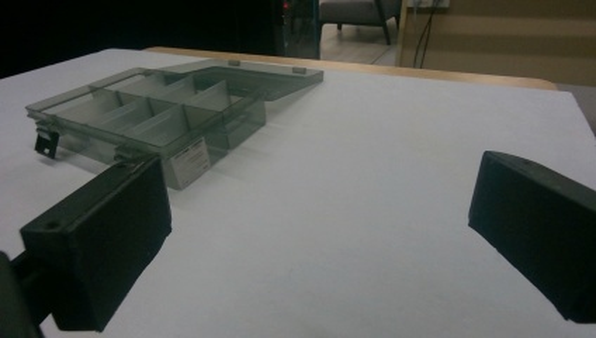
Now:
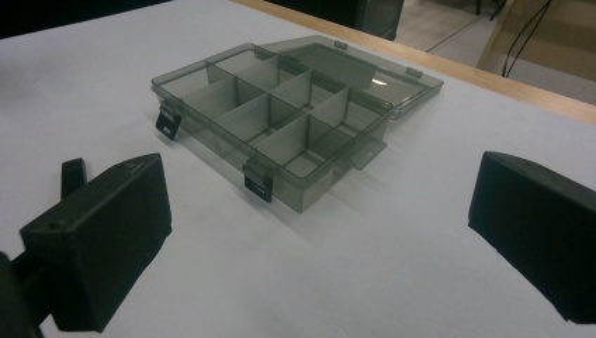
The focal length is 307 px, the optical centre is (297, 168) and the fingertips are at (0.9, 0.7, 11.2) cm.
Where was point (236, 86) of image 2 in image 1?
[120, 100]
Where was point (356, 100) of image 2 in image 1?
[238, 93]
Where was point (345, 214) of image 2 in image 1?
[225, 183]
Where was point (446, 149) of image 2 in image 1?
[326, 118]
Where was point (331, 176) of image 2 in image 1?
[206, 151]
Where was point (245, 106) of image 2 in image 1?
[121, 109]
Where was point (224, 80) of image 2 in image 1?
[105, 97]
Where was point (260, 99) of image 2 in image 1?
[138, 102]
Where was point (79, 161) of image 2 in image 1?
out of view
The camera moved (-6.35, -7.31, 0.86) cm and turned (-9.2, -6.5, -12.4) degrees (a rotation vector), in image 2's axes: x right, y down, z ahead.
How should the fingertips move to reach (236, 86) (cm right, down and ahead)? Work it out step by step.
In image 1: (120, 100)
Lens distortion: small
Without the rotation = (120, 100) rotated by (9.2, 6.5, 12.4) degrees = (178, 18)
Disparity in y = 18 - 86 = -68 px
Pixels from centre = 18 - 168 = -150 px
Depth = (focal length * move down - pixels from centre * move ahead) / disparity = (307 * (-7.31) - (-150) * 0.86) / (-68) = (-2244.17 - (-129)) / (-68) = -2115.17 / (-68) = 31.1 cm
Right of the camera = (x - centre x) * depth / focal length = (236 - 297) * 31.1 / 307 = -6.2 cm
Down from the camera = (y - centre y) * depth / focal length = (86 - 168) * 31.1 / 307 = -8.3 cm
Offset = (right, down, depth) - fingertips = (-6.2, -8.3, 31.1) - (0.9, 0.7, 11.2) = (-7.1, -9.0, 19.9) cm
If I closed now, would that point be between the fingertips? no
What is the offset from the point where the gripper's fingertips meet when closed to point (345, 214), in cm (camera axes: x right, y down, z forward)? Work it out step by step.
In image 1: (225, 183)
Lens distortion: small
Without the rotation = (225, 183) rotated by (9.2, 6.5, 12.4) degrees = (264, 122)
Disparity in y = 122 - 214 = -92 px
Pixels from centre = 122 - 168 = -46 px
Depth = (focal length * move down - pixels from centre * move ahead) / disparity = (307 * (-7.31) - (-46) * 0.86) / (-92) = (-2244.17 - (-39.56)) / (-92) = -2204.61 / (-92) = 24.0 cm
Right of the camera = (x - centre x) * depth / focal length = (345 - 297) * 24.0 / 307 = 3.8 cm
Down from the camera = (y - centre y) * depth / focal length = (214 - 168) * 24.0 / 307 = 3.6 cm
Offset = (right, down, depth) - fingertips = (3.8, 3.6, 24.0) - (0.9, 0.7, 11.2) = (2.9, 2.9, 12.8) cm
If I closed now, would that point be between the fingertips? no
